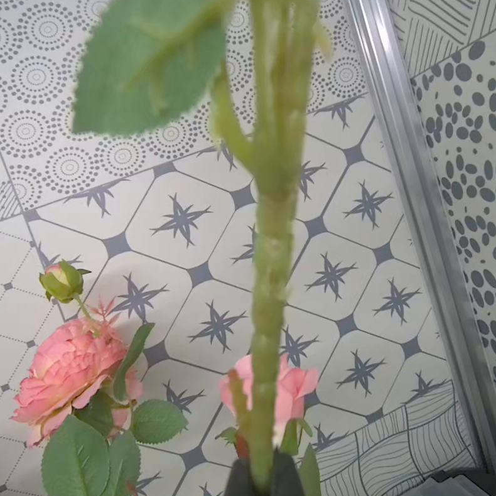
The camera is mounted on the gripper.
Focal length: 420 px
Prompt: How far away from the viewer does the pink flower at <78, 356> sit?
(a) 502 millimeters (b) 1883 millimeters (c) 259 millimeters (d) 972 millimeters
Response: (c) 259 millimeters

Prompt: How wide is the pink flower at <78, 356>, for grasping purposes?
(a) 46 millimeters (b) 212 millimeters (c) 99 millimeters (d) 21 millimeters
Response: (a) 46 millimeters

